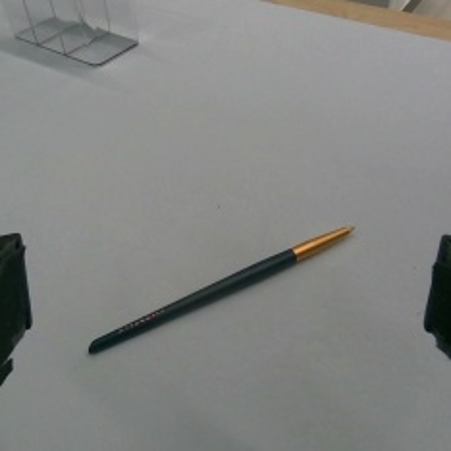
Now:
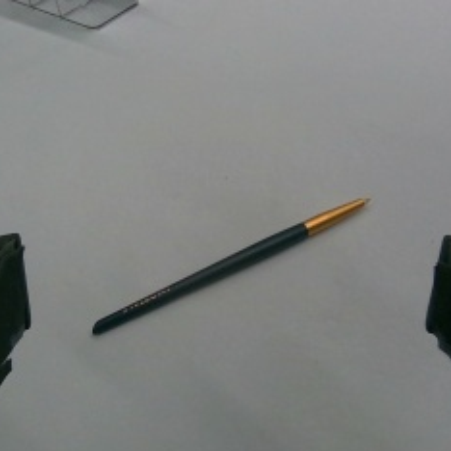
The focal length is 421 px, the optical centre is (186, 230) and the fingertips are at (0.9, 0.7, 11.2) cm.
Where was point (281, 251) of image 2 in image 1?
[270, 276]
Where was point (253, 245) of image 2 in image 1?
[244, 270]
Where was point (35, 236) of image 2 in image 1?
[35, 258]
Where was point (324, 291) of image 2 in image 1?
[312, 314]
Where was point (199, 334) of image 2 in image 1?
[191, 354]
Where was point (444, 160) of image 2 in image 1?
[424, 192]
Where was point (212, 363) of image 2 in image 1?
[203, 382]
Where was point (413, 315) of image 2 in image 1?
[397, 336]
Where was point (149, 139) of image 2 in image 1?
[145, 169]
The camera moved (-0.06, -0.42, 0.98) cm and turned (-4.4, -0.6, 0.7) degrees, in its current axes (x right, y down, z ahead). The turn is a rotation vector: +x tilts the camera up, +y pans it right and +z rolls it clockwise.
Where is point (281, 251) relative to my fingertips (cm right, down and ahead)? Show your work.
In image 1: (270, 276)
Lens distortion: small
With the camera's turn undone = (270, 276) rotated by (4.4, 0.6, -0.7) degrees = (274, 243)
Parallax in y = 243 - 251 = -8 px, too small to triangulate
Estimated depth: about 20.4 cm
Right of the camera = (x - centre x) * depth / focal length = (281 - 186) * 20.4 / 421 = 4.6 cm
Down from the camera = (y - centre y) * depth / focal length = (251 - 230) * 20.4 / 421 = 1.0 cm
From the fingertips = (right, down, depth) - fingertips = (4.6, 1.0, 20.4) - (0.9, 0.7, 11.2) = (3.7, 0.3, 9.2) cm
If I closed now, would that point be between the fingertips? no
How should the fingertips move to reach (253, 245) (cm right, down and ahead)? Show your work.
In image 1: (244, 270)
Lens distortion: small
With the camera's turn undone = (244, 270) rotated by (4.4, 0.6, -0.7) degrees = (249, 237)
Parallax in y = 237 - 245 = -8 px, too small to triangulate
Estimated depth: about 20.3 cm
Right of the camera = (x - centre x) * depth / focal length = (253 - 186) * 20.3 / 421 = 3.2 cm
Down from the camera = (y - centre y) * depth / focal length = (245 - 230) * 20.3 / 421 = 0.7 cm
From the fingertips = (right, down, depth) - fingertips = (3.2, 0.7, 20.3) - (0.9, 0.7, 11.2) = (2.3, 0.0, 9.1) cm
If I closed now, would that point be between the fingertips? no
